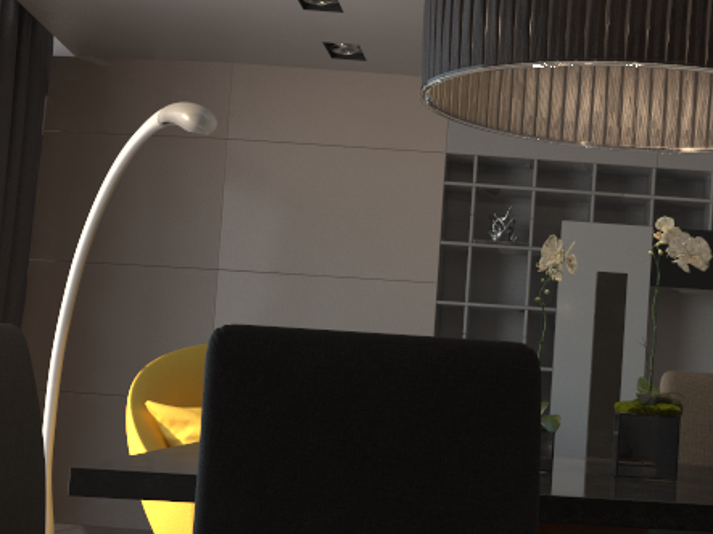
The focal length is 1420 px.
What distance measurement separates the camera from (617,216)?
25.8 ft

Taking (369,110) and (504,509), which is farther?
(369,110)

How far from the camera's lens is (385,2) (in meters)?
6.21

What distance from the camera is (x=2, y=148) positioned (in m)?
7.19

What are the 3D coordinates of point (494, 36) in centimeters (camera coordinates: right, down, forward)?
(22, -37, 226)

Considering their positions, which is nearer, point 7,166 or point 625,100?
point 625,100

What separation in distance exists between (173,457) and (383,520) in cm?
83

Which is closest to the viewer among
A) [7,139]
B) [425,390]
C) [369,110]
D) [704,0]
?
[425,390]

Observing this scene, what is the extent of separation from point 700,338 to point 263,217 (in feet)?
8.17

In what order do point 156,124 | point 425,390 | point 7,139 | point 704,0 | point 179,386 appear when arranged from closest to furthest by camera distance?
point 425,390 < point 704,0 < point 156,124 < point 179,386 < point 7,139

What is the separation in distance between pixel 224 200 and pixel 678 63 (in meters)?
5.73

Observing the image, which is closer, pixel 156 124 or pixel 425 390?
pixel 425 390

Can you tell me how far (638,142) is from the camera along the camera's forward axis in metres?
2.86

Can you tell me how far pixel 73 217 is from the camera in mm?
7952

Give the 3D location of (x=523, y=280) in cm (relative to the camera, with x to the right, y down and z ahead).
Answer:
(93, 7, 788)

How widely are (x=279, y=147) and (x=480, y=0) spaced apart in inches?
215

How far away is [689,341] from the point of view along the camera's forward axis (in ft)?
25.5

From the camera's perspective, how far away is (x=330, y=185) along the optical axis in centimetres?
767

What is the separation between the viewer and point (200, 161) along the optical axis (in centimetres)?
779

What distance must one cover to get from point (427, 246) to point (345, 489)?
6.01m

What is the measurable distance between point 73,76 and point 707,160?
3.44 metres

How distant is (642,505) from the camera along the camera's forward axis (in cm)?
197

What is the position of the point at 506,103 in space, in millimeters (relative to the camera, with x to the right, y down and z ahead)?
(272, -297, 2578)
